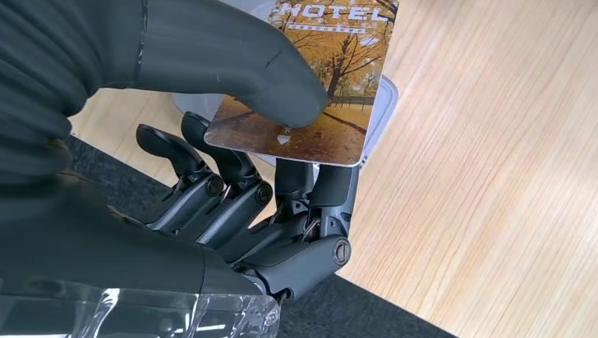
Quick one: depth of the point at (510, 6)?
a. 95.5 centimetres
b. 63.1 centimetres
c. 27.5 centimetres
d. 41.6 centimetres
c. 27.5 centimetres

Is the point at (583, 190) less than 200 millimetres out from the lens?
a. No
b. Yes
a. No

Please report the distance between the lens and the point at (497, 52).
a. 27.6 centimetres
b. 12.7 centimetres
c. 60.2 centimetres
a. 27.6 centimetres

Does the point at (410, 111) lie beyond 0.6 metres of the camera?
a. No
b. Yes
a. No

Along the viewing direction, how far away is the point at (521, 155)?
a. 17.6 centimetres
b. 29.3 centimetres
b. 29.3 centimetres

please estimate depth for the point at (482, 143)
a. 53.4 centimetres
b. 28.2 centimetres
b. 28.2 centimetres

